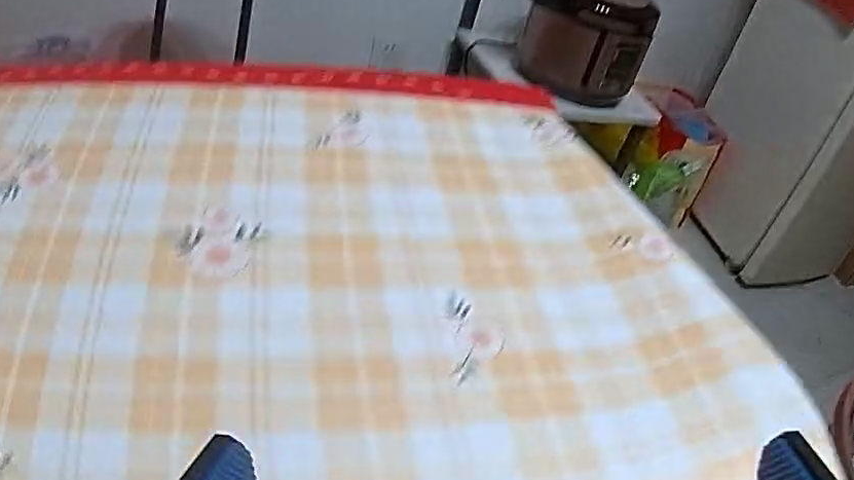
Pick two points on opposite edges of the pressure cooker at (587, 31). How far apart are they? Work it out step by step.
True span ~ 25.7 cm
Opposite edges: (531, 11), (646, 53)
Span in pixels = sqrt((646 - 531)**2 + (53 - 11)**2) = 122 px
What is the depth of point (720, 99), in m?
1.802
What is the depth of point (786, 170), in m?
1.601
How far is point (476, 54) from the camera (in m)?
1.417
